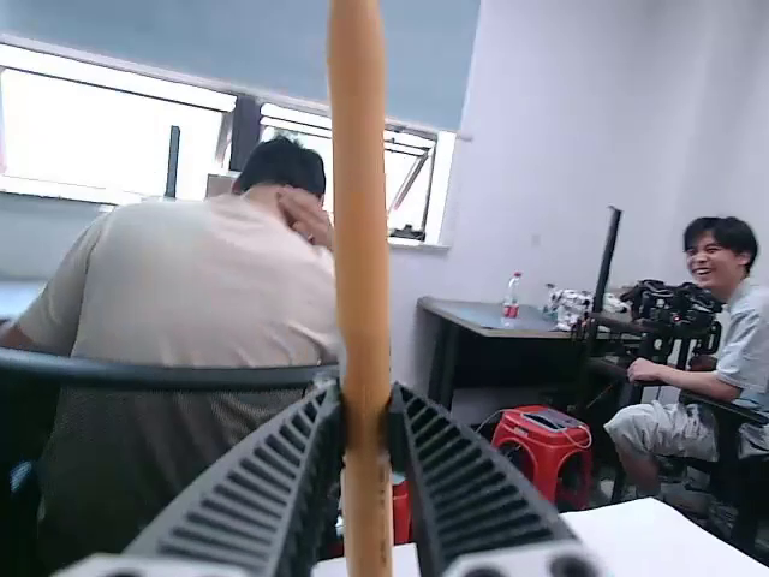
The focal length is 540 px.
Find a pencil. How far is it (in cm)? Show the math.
Position in the image: (358, 204)
Edges: (335, 289), (388, 287)
Span in pixels = √((388 − 335)² + (289 − 287)²) = 53 px
Physical span ≈ 1.1 cm
Depth = focal length × physical span / span in pixels = 540 × 1.1 / 53 = 11.2 cm
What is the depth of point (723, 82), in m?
2.913
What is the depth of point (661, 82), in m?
3.013
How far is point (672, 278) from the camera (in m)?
3.182
